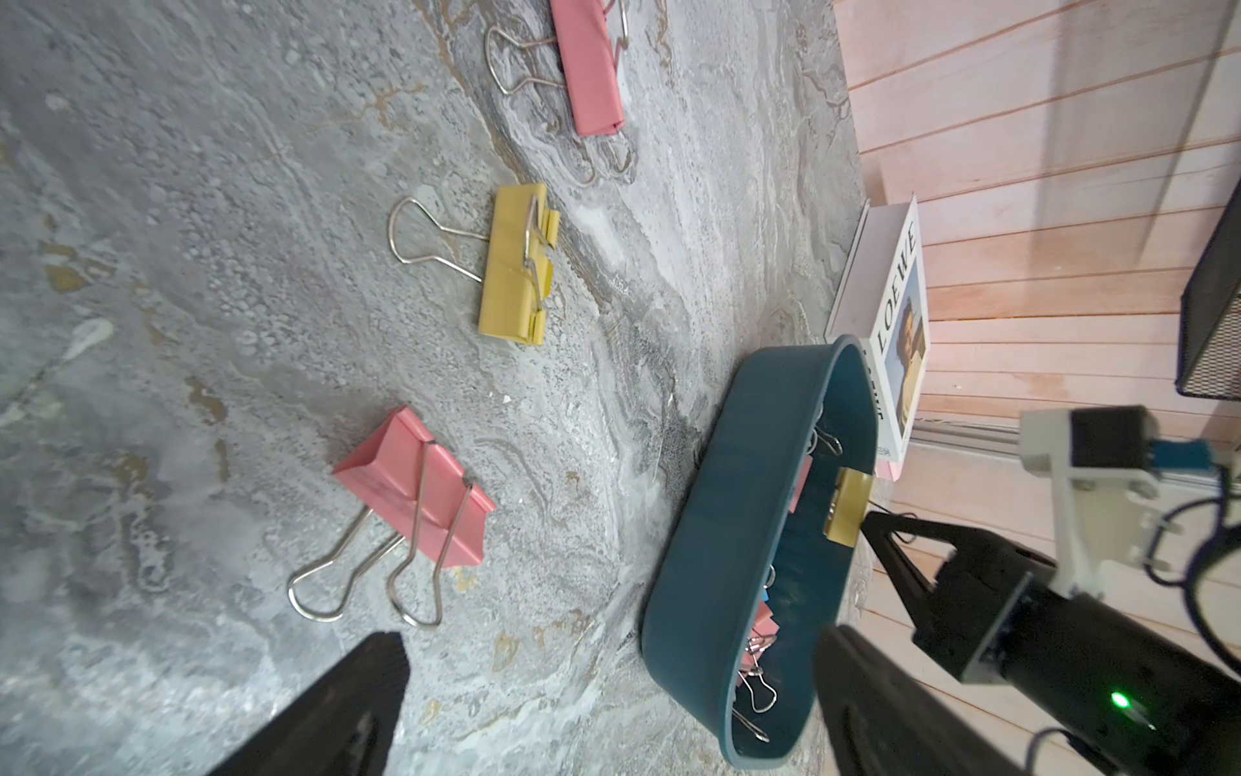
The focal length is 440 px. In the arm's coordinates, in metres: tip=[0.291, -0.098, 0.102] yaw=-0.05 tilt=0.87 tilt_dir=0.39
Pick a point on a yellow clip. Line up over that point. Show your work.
Yellow clip: pixel (514, 281)
Spot straight below the gripper: (457, 544)
Gap right in the image ≈ 0.026 m
Gap up in the image ≈ 0.079 m
Image right, in the arm's axes = (cos(yaw), sin(yaw)) = (cos(-0.05), sin(-0.05)) = (0.999, -0.050)
Image up, in the arm's axes = (-sin(yaw), cos(yaw)) = (0.050, 0.999)
Move = gap right · image right + gap up · image up = 0.026 · (0.999, -0.050) + 0.079 · (0.050, 0.999) = (0.030, 0.078) m
Goal = tip + move = (0.291, -0.098) + (0.030, 0.078) = (0.321, -0.020) m
Distance to move = √(0.030² + 0.078²) = 0.084 m
Lined up to begin with (within 0.02 m)? 0.084 ≥ 0.02, so no
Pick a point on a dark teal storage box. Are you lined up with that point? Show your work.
Dark teal storage box: pixel (795, 389)
Spot straight below the gripper: (457, 544)
Gap right in the image ≈ 0.189 m
Gap up in the image ≈ 0.032 m
Image right, in the arm's axes = (cos(yaw), sin(yaw)) = (cos(-0.05), sin(-0.05)) = (0.999, -0.050)
Image up, in the arm's axes = (-sin(yaw), cos(yaw)) = (0.050, 0.999)
Move = gap right · image right + gap up · image up = 0.189 · (0.999, -0.050) + 0.032 · (0.050, 0.999) = (0.190, 0.023) m
Goal = tip + move = (0.291, -0.098) + (0.190, 0.023) = (0.481, -0.075) m
Distance to move = √(0.190² + 0.023²) = 0.191 m
Lined up (within 0.02 m)? 0.191 ≥ 0.02, so no
